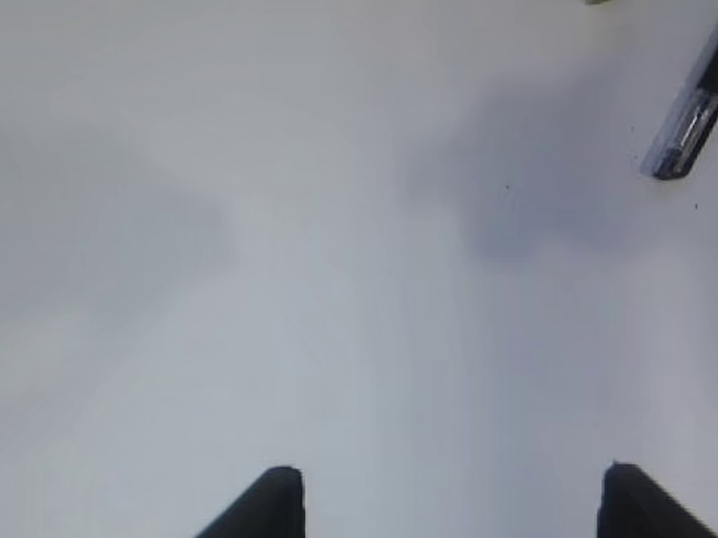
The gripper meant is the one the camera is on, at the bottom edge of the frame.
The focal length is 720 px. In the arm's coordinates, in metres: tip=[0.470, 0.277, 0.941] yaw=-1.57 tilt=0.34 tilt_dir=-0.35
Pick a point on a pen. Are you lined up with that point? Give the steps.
Pen: at (702, 100)
Spot straight below the gripper: (394, 387)
Gap right in the picture ≈ 0.118 m
Gap up in the picture ≈ 0.113 m
Picture right, in the arm's axes = (cos(yaw), sin(yaw)) = (cos(-1.57), sin(-1.57)) = (0.001, -1.000)
Picture up, in the arm's axes = (-sin(yaw), cos(yaw)) = (1.000, 0.001)
Move = gap right × picture right + gap up × picture up = 0.118 × (0.001, -1.000) + 0.113 × (1.000, 0.001) = (0.113, -0.118) m
Target = tip + move = (0.470, 0.277) + (0.113, -0.118) = (0.583, 0.159) m
Length of the move = √(0.113² + (-0.118)²) = 0.163 m
Lined up (within 0.02 m)? 0.163 ≥ 0.02, so no
